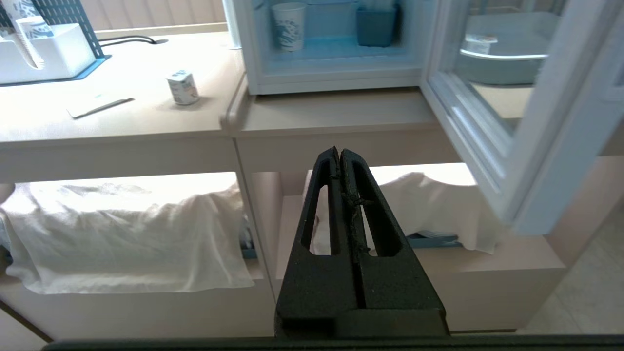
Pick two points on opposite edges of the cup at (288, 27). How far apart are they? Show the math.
True size: about 6.2 cm
Opposite edges: (275, 27), (303, 27)
Apparent size = 303 - 275 = 28 px
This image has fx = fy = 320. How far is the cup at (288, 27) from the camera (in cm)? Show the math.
Distance from the camera = focal length * true size / apparent size = 320 * 6.2 / 28 = 70.9 cm
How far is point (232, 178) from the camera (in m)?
0.89
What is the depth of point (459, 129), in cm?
44.8
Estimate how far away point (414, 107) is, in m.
0.60
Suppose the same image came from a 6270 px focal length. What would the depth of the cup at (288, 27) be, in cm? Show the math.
Distance from the camera = focal length * true size / apparent size = 6270 * 6.2 / 28 = 1388.4 cm
